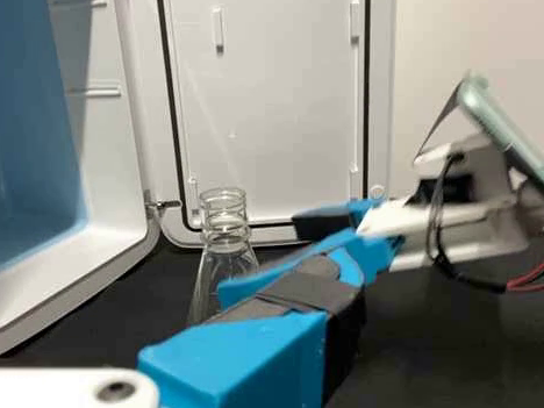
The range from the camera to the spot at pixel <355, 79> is 0.557 m.
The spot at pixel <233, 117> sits 0.563 m from the camera.
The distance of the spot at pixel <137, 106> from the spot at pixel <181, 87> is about 0.051 m.
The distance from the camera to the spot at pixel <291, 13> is 0.534 m.
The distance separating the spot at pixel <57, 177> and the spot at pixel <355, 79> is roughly 0.356 m.
